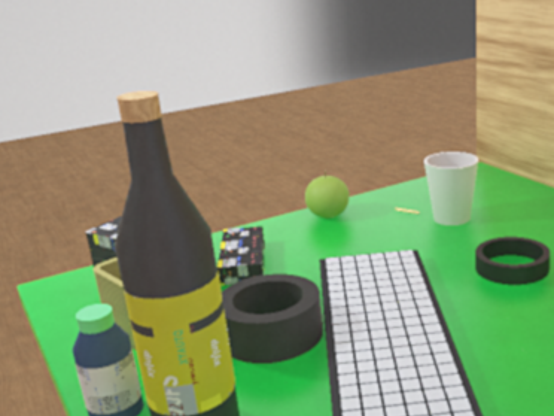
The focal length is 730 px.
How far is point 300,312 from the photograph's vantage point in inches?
29.32

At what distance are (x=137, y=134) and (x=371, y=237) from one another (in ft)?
1.730

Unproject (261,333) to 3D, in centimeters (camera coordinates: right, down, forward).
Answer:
(-1.5, 12.6, 73.8)

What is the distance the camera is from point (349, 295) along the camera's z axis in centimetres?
83.1

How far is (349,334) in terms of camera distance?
751mm

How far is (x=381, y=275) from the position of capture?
87.1 cm

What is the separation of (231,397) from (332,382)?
0.099 m

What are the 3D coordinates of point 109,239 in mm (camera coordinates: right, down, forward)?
(-204, 39, 937)

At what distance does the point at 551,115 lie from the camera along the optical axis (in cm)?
110.1

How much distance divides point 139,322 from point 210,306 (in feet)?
0.186

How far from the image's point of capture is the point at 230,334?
75.8cm

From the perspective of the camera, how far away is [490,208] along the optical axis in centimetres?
107.9

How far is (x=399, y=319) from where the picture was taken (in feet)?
2.516
